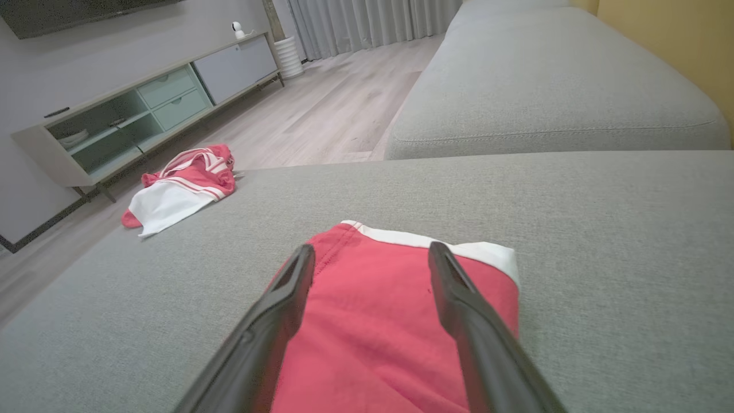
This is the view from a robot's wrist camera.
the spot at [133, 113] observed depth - 1.73 m
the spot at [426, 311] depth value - 0.16 m
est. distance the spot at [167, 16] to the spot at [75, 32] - 0.70 m
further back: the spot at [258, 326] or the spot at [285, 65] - the spot at [285, 65]
